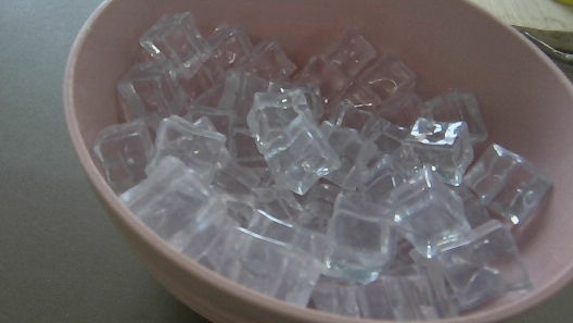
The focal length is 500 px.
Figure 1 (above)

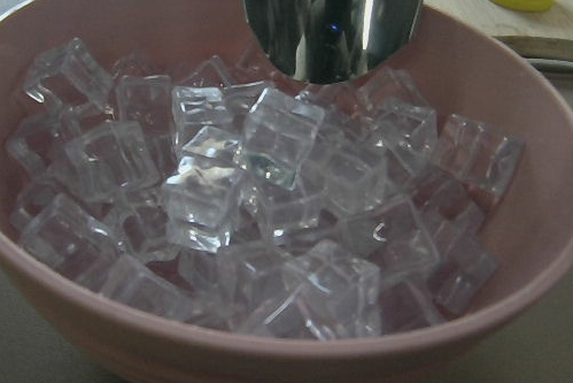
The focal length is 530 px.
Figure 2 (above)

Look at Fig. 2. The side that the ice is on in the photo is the left.
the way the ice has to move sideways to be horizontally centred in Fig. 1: left.
